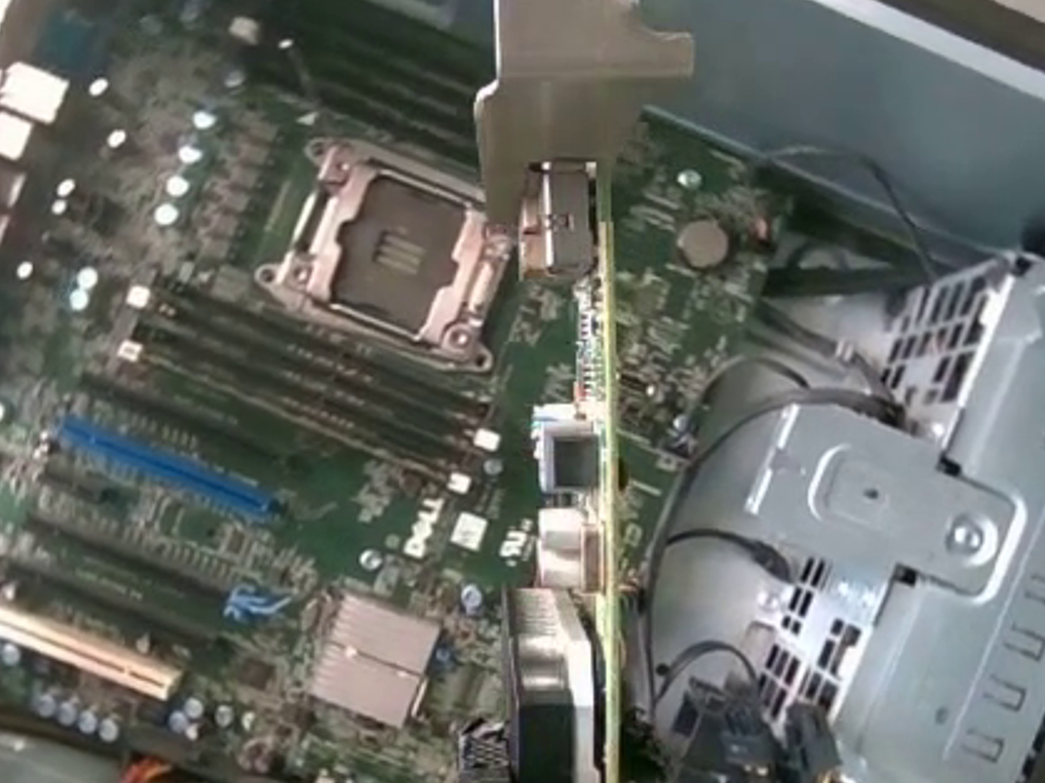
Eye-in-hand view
> To put the motherboard at (235, 517) where the processor socket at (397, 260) is, should it go right or left in the photo?
right
> Would the processor socket turn out narrow enough for fingers spreading to 20 cm? Reply YES or NO.
YES
> In this photo, which way must the processor socket travel vertically to reach the motherboard at (235, 517): up or down?
down
